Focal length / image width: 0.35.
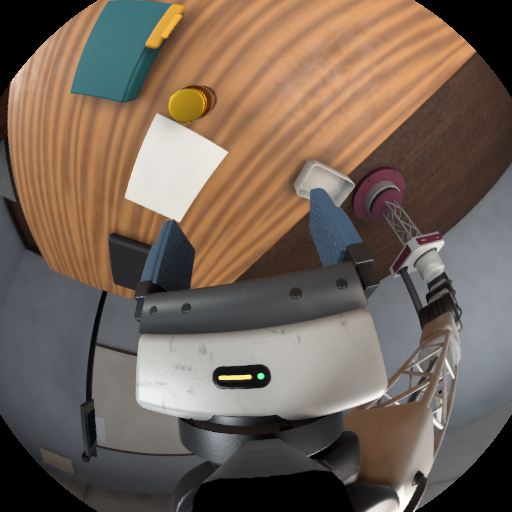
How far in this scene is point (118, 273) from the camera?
530 millimetres

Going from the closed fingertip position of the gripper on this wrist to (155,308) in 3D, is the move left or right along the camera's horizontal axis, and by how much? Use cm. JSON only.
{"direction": "left", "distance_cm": 3.6}

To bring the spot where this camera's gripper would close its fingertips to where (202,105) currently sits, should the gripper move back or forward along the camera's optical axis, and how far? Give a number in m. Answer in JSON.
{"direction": "forward", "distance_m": 0.029}

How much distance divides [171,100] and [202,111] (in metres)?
0.044

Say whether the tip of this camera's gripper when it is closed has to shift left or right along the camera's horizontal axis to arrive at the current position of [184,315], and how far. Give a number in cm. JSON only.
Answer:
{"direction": "left", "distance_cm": 2.0}

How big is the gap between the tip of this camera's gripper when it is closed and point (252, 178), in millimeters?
267

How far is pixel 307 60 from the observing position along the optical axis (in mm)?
163

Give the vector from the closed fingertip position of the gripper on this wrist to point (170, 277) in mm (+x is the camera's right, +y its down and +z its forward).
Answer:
(-44, 38, -27)

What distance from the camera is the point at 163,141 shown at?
26.2 cm

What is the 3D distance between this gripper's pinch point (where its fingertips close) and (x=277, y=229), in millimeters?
367

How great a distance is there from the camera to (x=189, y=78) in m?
0.178

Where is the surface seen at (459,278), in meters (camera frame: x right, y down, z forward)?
(3.012, 0.333, 1.435)

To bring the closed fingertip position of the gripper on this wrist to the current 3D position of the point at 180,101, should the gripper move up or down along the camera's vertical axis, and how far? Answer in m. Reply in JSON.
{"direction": "up", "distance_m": 0.161}

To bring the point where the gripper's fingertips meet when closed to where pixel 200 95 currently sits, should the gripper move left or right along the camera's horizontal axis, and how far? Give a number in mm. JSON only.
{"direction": "left", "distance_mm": 57}

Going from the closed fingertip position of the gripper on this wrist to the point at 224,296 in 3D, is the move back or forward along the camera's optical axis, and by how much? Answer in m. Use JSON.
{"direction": "back", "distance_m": 0.061}

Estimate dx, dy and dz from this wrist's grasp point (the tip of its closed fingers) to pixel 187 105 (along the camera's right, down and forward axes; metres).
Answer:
(-0.074, -0.157, 0.025)

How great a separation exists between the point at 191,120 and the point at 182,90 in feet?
0.143

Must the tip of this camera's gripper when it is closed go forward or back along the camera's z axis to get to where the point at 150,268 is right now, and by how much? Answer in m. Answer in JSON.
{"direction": "back", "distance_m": 0.036}

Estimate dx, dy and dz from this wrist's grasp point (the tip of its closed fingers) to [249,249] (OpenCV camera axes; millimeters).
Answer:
(-12, 5, 416)

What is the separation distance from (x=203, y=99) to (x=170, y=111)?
4.4 cm
